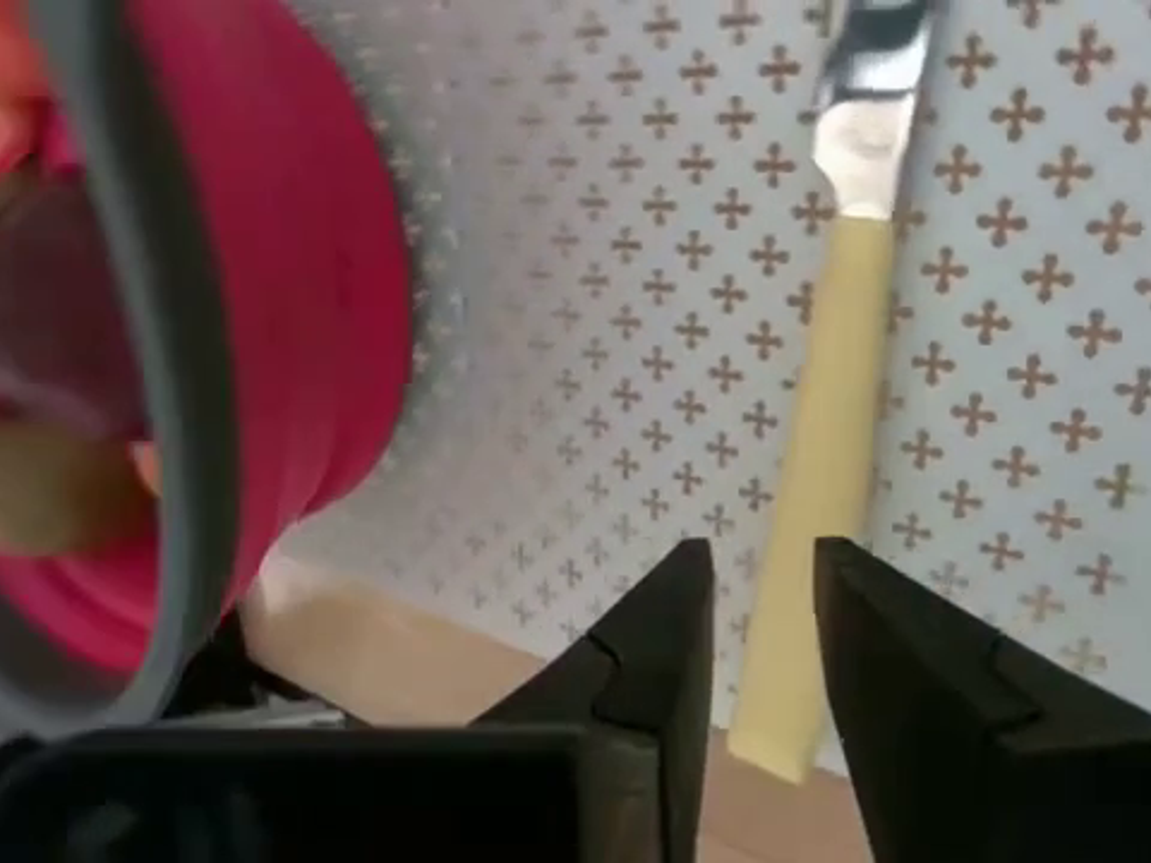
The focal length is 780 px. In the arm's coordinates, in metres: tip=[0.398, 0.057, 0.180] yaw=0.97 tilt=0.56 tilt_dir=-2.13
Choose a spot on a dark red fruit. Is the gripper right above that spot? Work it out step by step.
Dark red fruit: pixel (39, 308)
Where the gripper would land: (838, 497)
Gap right in the image ≈ -0.123 m
Gap up in the image ≈ 0.029 m
Image right, in the arm's axes = (cos(yaw), sin(yaw)) = (cos(0.97), sin(0.97)) = (0.565, 0.825)
Image up, in the arm's axes = (-sin(yaw), cos(yaw)) = (-0.825, 0.565)
Move = gap right × image right + gap up × image up = -0.123 × (0.565, 0.825) + 0.029 × (-0.825, 0.565) = (-0.093, -0.085) m
Target = tip + move = (0.398, 0.057) + (-0.093, -0.085) = (0.305, -0.028) m
Distance to move = √((-0.093)² + (-0.085)²) = 0.126 m
Lined up (within 0.02 m)? 0.126 ≥ 0.02, so no
